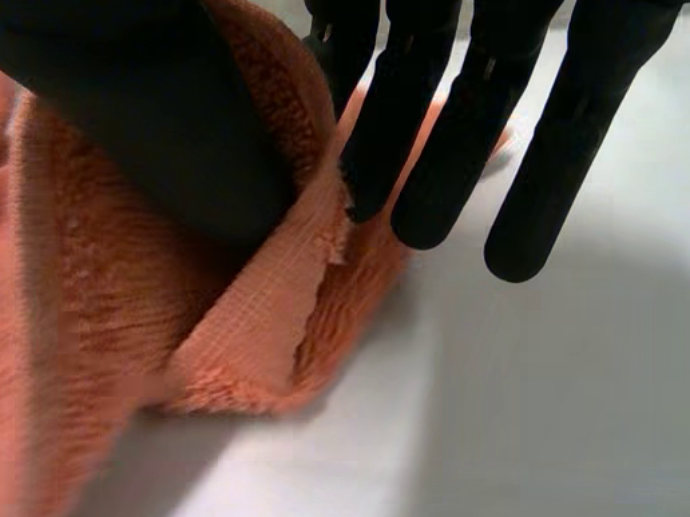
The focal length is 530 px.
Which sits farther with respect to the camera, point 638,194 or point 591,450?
point 638,194

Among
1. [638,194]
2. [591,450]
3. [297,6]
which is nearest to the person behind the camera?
[591,450]

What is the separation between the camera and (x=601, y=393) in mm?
161

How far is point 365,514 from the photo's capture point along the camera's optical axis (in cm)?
14.6

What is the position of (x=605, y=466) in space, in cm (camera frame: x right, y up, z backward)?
(7.3, -5.9, -14.6)

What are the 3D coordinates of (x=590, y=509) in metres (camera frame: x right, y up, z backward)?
(0.066, -0.067, -0.138)

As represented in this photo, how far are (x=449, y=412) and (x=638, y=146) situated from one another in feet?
0.56

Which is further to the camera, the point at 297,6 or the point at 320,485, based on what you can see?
the point at 297,6

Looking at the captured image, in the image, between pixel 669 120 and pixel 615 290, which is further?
pixel 669 120

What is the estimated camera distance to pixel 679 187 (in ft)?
0.73

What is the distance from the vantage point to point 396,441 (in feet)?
0.52

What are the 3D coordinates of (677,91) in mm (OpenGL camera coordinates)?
(181, 91, -283)

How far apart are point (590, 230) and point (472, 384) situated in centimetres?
8.8

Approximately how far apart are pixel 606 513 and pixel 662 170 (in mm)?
160

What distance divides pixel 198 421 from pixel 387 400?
0.06 meters

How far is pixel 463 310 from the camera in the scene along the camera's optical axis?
0.19 meters

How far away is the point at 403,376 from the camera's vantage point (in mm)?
175

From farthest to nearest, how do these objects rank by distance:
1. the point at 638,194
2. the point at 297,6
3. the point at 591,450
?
the point at 297,6
the point at 638,194
the point at 591,450

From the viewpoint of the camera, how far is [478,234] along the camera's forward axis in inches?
8.58

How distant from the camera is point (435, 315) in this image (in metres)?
0.19

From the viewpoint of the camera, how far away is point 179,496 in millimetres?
156

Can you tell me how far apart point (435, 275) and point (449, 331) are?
0.03m
